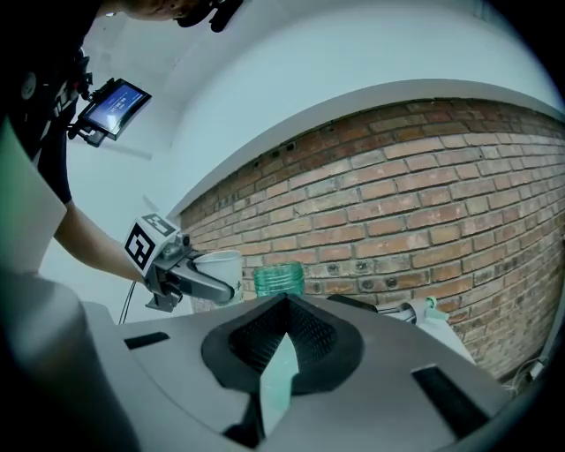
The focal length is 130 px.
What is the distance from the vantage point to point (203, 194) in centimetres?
87.5

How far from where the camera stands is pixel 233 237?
0.677 m

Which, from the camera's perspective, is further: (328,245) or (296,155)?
(296,155)

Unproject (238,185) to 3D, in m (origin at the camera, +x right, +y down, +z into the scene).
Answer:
(-0.257, -0.226, 0.673)

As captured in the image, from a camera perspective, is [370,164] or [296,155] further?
[296,155]

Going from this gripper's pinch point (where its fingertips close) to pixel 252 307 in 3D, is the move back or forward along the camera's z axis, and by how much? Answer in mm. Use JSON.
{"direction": "back", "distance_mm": 29}

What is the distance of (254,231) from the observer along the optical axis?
1.974 feet

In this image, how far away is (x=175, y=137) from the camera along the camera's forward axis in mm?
1096

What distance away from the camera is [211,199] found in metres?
0.812

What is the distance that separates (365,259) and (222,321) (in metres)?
0.428

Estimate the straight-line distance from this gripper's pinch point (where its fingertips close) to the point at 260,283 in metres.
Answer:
0.054

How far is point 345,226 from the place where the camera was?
1.362 ft

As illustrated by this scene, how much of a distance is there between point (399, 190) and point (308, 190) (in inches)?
12.09

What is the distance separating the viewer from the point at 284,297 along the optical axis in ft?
0.321

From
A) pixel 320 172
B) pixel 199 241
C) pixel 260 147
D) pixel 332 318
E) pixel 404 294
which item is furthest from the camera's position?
pixel 199 241

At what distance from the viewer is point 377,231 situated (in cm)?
36.3

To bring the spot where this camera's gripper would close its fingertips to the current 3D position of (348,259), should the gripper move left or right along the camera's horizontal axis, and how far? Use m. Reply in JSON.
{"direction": "right", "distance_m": 0.205}

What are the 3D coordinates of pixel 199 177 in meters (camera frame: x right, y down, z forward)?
(-0.487, -0.279, 0.636)

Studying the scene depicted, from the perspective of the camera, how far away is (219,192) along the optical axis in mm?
765

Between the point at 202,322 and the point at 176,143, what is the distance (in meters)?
1.770

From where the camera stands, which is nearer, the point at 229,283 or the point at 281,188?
the point at 229,283

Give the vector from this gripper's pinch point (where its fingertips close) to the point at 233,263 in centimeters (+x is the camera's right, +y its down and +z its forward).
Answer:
(-7.5, 0.1, 8.6)

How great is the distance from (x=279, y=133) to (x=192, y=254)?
48.4 centimetres

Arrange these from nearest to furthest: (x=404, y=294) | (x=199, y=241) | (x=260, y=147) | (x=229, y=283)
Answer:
(x=229, y=283), (x=404, y=294), (x=260, y=147), (x=199, y=241)

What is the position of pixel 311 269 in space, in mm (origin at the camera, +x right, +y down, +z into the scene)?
(87, 150, 463)

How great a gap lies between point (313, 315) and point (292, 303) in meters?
0.027

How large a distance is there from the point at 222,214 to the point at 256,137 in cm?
47.2
